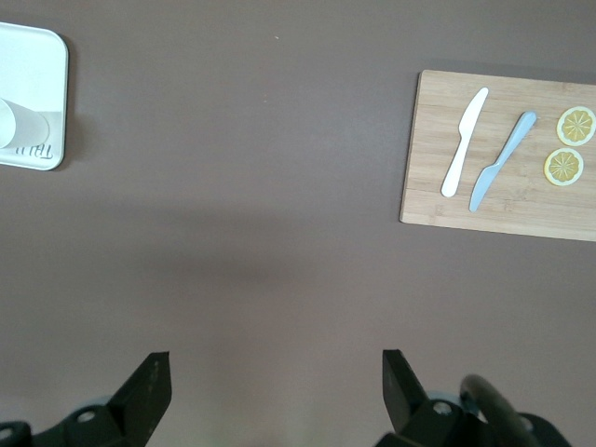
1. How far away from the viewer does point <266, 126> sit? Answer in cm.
~58.1 cm.
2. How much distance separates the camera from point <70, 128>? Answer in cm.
~59.3 cm.
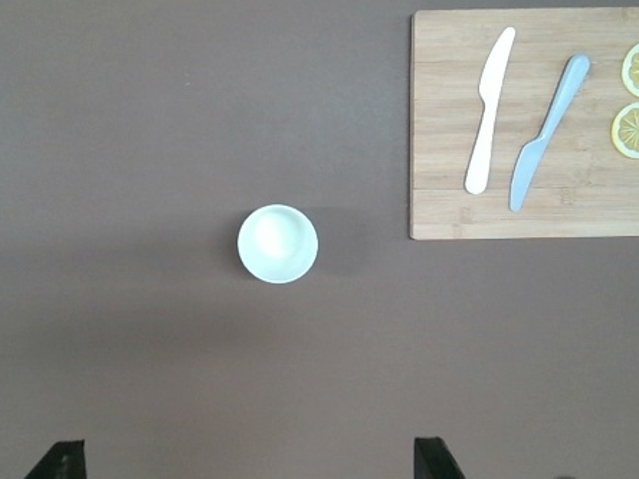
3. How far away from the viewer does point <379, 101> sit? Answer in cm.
~60.3 cm.
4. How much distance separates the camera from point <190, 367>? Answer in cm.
~62.8 cm.
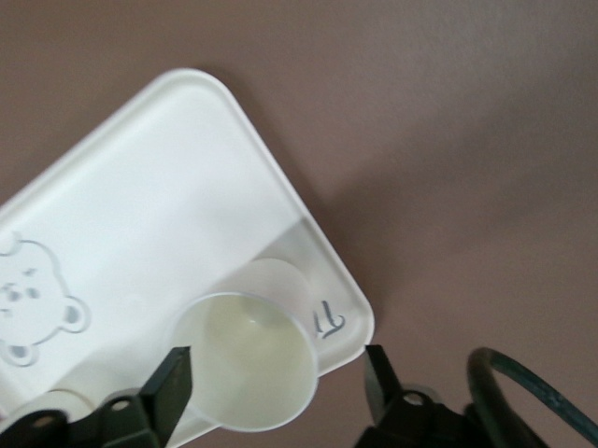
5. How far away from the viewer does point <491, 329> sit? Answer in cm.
~24.5 cm.
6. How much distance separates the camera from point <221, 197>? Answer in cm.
~24.0 cm.
